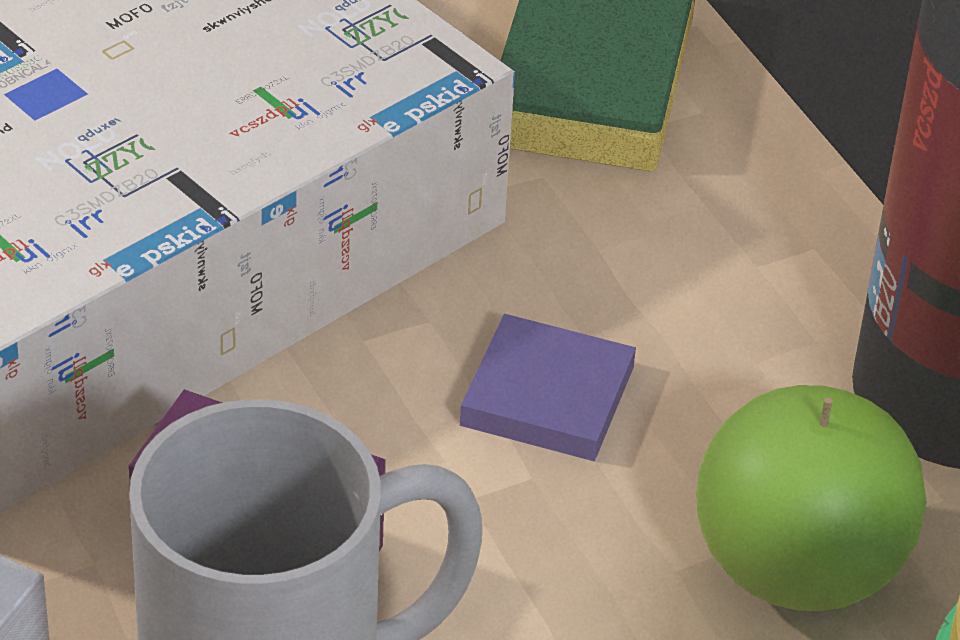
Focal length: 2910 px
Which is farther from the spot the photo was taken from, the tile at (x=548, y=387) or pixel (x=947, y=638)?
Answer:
The tile at (x=548, y=387).
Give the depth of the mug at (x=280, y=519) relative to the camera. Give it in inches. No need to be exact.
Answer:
Approximately 33 in.
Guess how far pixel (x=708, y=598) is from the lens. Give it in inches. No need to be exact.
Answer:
Approximately 36 in.
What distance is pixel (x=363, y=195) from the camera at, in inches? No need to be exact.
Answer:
Approximately 38 in.
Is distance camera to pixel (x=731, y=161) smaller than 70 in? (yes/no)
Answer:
Yes.
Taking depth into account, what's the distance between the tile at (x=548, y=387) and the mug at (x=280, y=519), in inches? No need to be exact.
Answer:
Approximately 6 in.
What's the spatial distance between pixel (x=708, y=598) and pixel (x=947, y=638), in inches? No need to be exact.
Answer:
Approximately 7 in.
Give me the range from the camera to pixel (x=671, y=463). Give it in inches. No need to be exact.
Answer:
Approximately 38 in.
